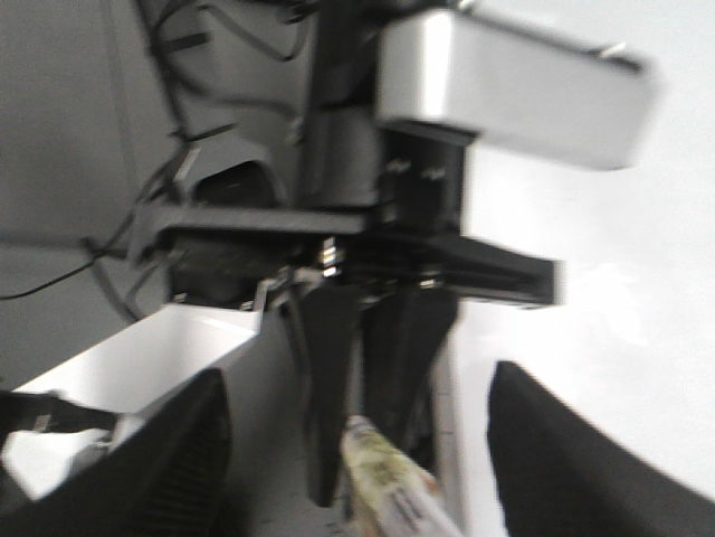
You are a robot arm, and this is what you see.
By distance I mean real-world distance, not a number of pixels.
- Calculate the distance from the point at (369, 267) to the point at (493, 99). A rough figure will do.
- 7 centimetres.
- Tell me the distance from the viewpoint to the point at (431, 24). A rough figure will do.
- 13 centimetres.
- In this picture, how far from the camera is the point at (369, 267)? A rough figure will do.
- 19 centimetres.
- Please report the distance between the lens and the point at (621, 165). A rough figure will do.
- 16 centimetres.
